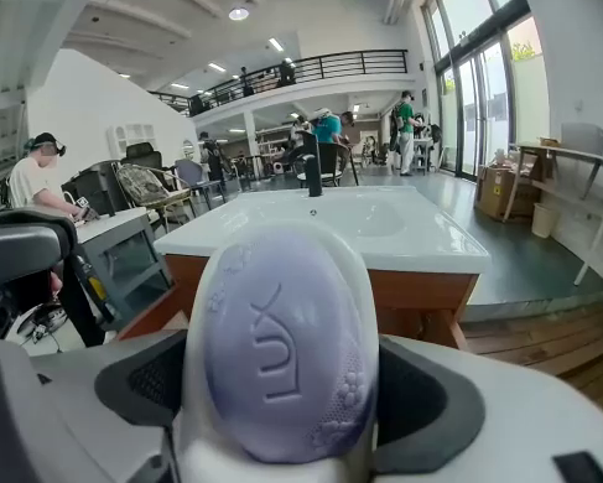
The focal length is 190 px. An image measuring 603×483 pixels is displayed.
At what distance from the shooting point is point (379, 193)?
0.519m

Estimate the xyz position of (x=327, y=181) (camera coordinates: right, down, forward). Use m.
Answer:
(0.226, -0.511, 1.572)

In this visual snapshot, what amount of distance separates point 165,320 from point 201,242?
0.192m

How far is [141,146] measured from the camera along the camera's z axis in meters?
1.690

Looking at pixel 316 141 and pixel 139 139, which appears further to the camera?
pixel 139 139

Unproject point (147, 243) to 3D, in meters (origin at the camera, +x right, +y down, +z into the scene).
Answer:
(-0.867, 0.008, 0.864)

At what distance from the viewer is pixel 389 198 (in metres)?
0.477

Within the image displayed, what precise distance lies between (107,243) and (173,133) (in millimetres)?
4568

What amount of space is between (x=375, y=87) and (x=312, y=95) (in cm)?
184.6

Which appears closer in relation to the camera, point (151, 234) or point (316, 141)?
point (316, 141)

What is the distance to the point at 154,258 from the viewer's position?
3.001 ft

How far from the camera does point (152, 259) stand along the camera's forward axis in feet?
3.024

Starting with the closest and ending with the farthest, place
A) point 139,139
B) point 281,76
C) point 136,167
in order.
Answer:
point 136,167 → point 139,139 → point 281,76

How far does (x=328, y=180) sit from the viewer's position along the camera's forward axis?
156.1 centimetres

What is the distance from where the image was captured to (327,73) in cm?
461.0

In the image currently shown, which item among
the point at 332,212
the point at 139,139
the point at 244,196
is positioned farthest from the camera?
the point at 139,139

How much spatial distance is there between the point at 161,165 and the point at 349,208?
254.0cm

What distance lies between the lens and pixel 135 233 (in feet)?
2.563

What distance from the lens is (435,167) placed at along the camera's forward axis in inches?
158.58

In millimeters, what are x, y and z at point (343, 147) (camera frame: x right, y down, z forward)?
(343, -737, 1404)

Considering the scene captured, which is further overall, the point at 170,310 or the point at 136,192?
the point at 136,192

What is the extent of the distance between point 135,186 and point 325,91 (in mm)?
5875

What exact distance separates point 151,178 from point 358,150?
2.795 metres
